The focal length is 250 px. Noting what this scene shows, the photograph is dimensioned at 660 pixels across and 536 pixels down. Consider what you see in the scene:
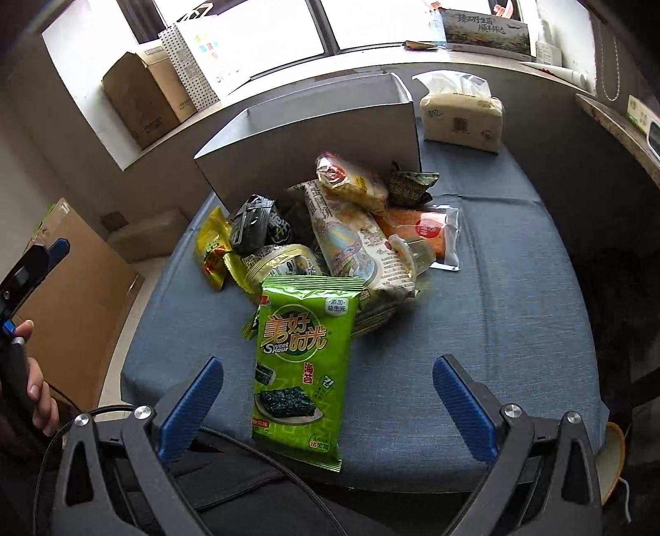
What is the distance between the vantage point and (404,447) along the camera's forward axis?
15.4cm

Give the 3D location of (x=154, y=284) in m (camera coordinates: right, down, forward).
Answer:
(-0.623, -0.003, 0.773)

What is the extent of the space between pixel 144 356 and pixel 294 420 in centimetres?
25.3

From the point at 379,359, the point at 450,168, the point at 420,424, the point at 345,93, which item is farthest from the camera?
the point at 345,93

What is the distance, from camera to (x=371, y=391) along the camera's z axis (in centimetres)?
18.7

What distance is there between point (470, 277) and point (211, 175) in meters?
0.346

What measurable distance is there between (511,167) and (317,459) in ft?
1.445

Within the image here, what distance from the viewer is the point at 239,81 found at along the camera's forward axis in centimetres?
74.4

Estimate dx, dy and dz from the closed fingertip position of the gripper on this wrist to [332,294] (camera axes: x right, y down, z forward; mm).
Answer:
(4, -30, 49)

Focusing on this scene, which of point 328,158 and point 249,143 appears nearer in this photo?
point 328,158

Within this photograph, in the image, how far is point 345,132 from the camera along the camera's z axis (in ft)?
0.798

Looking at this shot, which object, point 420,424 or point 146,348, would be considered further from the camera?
point 146,348

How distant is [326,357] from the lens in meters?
0.171

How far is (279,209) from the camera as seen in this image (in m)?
0.346

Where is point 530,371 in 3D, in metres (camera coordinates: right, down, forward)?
(0.168, 0.070, 0.148)

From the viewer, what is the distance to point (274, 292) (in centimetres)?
19.0

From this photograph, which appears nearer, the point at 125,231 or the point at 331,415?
the point at 331,415

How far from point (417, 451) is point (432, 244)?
0.186 m

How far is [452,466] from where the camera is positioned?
0.133 meters

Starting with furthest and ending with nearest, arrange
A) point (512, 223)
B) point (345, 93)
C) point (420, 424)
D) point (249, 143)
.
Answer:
point (345, 93)
point (249, 143)
point (512, 223)
point (420, 424)

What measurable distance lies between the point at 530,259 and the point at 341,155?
240 millimetres

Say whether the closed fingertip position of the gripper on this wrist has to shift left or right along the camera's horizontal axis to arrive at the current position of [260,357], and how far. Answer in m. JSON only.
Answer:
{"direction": "left", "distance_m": 0.051}

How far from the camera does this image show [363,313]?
0.188m

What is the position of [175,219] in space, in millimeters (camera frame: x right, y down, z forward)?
(-543, -237, 785)

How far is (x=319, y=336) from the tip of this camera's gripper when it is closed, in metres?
0.046

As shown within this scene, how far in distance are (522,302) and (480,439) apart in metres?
0.180

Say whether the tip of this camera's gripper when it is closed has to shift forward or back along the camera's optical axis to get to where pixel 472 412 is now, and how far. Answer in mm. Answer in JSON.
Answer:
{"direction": "back", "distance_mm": 59}
